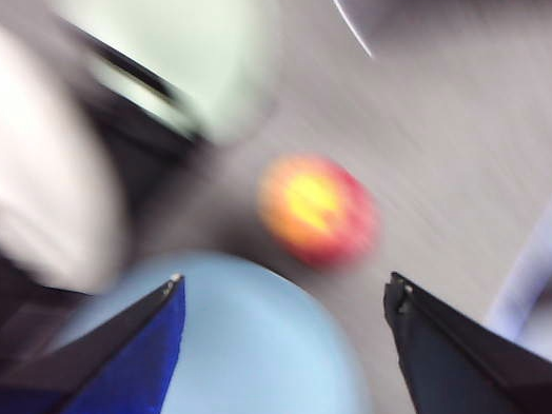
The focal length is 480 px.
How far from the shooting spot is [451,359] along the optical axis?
0.094 meters

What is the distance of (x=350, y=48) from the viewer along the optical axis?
17.94 inches

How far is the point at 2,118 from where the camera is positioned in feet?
1.124

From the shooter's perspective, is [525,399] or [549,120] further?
[549,120]

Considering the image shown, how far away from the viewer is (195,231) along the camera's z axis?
396mm

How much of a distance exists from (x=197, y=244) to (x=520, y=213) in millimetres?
256

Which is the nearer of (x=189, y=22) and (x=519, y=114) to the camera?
(x=189, y=22)

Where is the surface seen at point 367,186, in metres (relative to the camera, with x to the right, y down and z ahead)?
(0.076, -0.017, 0.397)

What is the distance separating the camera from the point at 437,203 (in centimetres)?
38.2

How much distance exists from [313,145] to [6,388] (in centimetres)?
37.0

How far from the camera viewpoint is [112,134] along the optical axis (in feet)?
1.341

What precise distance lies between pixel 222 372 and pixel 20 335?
0.495ft

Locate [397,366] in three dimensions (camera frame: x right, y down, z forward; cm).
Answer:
(8.5, 11.1, 33.5)

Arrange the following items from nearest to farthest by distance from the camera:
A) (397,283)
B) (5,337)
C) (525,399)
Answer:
(525,399) → (397,283) → (5,337)

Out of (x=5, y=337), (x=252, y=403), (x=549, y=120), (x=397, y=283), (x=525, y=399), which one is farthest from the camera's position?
(x=549, y=120)

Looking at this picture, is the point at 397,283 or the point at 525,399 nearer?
the point at 525,399

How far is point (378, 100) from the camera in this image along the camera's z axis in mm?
429

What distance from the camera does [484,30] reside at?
44.3cm

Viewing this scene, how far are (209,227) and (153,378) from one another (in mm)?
290

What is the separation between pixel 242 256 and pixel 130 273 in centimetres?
9.1

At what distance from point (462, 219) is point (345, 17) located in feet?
0.770

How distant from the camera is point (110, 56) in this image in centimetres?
38.0

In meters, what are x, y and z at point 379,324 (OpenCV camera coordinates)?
(0.075, 0.085, 0.347)
